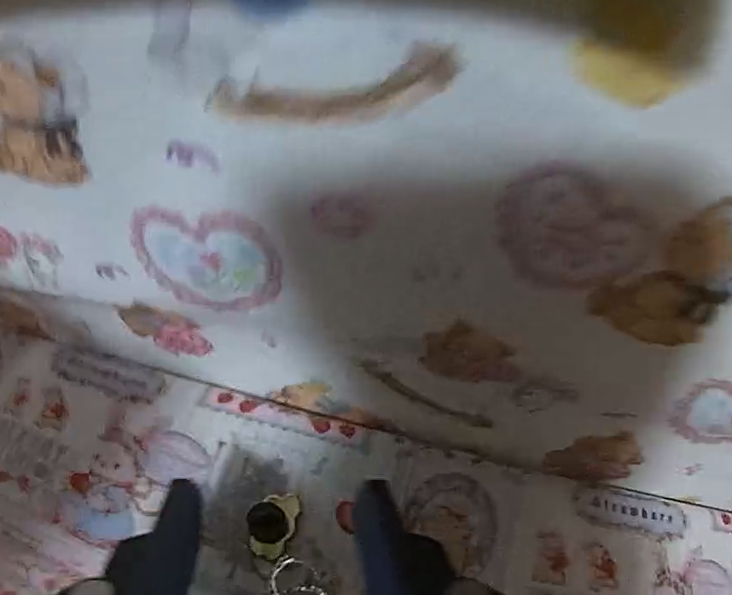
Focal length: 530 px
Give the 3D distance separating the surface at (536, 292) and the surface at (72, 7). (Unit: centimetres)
The distance is about 9.6 centimetres.
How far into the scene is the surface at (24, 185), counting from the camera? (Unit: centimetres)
Estimated at 10.1 centimetres.
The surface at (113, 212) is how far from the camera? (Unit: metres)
Looks like 0.104 metres.
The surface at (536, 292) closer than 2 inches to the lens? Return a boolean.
False
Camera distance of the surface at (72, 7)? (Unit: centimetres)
Roughly 6.7 centimetres.
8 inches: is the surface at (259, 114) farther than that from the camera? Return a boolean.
False
